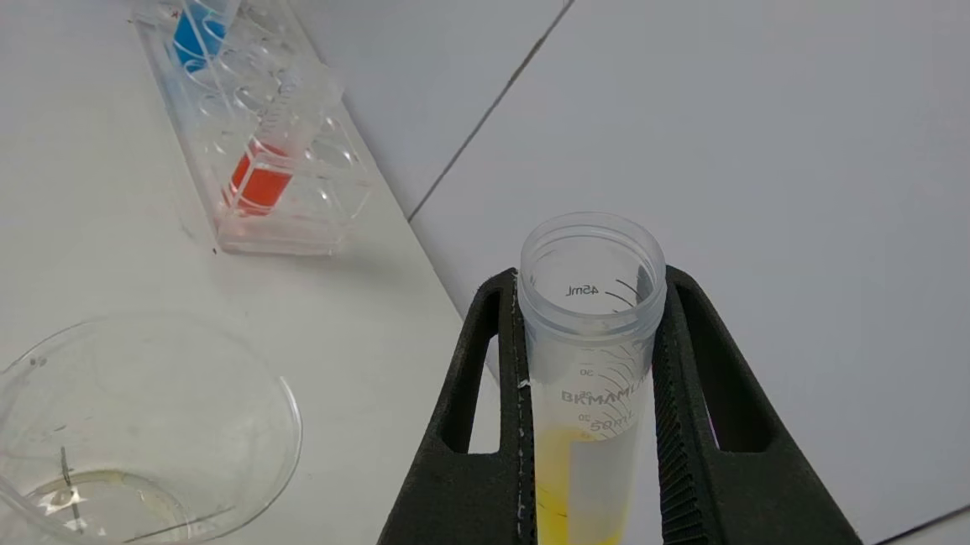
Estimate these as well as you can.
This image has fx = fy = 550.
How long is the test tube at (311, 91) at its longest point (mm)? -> 101 mm
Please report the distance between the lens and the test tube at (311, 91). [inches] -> 12.1 in
